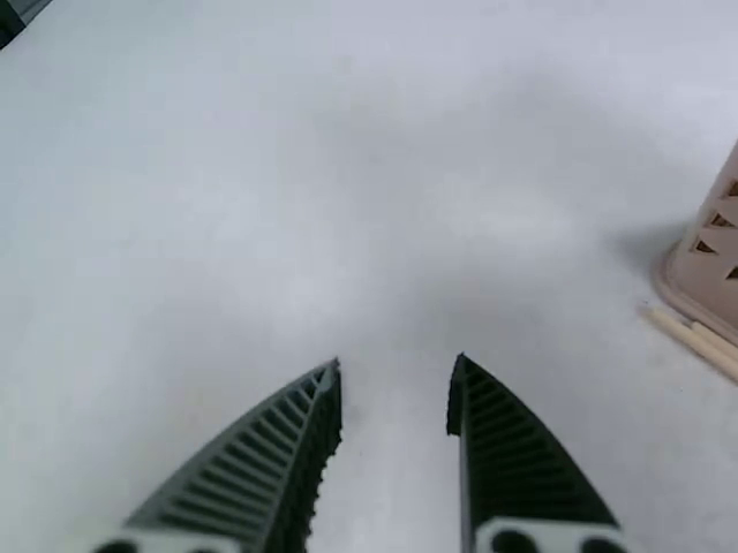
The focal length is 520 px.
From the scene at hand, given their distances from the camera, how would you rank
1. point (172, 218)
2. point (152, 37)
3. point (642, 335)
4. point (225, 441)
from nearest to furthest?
point (225, 441) < point (642, 335) < point (172, 218) < point (152, 37)

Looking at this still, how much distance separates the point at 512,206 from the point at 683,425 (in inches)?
4.53

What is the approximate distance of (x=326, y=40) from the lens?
34.0 cm

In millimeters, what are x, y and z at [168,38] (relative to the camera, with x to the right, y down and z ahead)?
(-144, -171, 374)

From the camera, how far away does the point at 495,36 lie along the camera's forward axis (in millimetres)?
312

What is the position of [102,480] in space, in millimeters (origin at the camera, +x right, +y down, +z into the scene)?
(-113, 86, 220)

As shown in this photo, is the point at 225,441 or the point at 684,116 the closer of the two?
the point at 225,441

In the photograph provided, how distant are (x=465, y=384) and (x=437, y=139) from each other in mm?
188

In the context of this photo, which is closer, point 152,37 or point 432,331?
point 432,331

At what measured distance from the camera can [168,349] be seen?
0.799ft

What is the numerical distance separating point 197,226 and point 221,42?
6.20 inches

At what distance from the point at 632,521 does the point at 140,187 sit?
288 mm

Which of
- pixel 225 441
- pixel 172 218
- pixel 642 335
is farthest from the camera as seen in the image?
pixel 172 218

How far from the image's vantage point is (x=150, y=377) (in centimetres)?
23.9

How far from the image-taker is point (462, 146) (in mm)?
273

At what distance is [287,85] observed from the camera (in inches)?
12.78

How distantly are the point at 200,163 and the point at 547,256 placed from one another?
200 millimetres

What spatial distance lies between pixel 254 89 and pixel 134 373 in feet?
0.618

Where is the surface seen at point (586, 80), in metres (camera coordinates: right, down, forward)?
(0.115, -0.106, 0.280)

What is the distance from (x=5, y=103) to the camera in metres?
0.376

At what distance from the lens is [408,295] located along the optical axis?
235mm

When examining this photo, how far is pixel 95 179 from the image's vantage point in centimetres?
31.3
